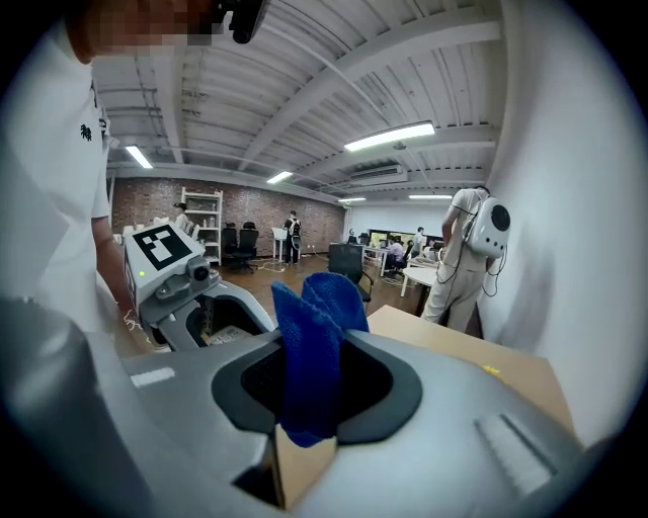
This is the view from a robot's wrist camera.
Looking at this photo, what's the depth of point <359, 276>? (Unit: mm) 2008 mm
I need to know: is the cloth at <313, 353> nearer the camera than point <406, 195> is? Yes
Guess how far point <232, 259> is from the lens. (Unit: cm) 375.8 cm
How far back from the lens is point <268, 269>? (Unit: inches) 144.8 in
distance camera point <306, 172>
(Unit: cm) 382.1 cm
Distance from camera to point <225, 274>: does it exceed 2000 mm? Yes
